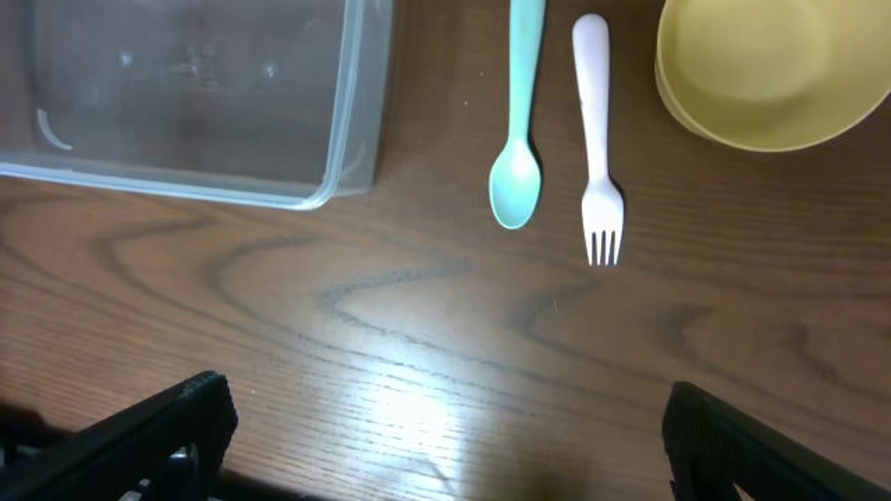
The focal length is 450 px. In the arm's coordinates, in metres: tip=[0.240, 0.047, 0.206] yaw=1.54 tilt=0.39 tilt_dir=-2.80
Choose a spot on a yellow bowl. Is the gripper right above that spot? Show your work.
Yellow bowl: at (774, 64)
Spot straight below the gripper: (489, 279)
Error right in the image ≈ 0.170 m
Error up in the image ≈ 0.137 m
Image right, in the arm's axes = (cos(yaw), sin(yaw)) = (cos(1.54), sin(1.54)) = (0.031, 1.000)
Image up, in the arm's axes = (-sin(yaw), cos(yaw)) = (-1.000, 0.031)
Move = error right · image right + error up · image up = 0.170 · (0.031, 1.000) + 0.137 · (-1.000, 0.031) = (-0.132, 0.174) m
Target = tip + move = (0.240, 0.047) + (-0.132, 0.174) = (0.108, 0.221) m
Distance to move = √((-0.132)² + 0.174²) = 0.218 m
Lined up (within 0.02 m)? 0.218 ≥ 0.02, so no
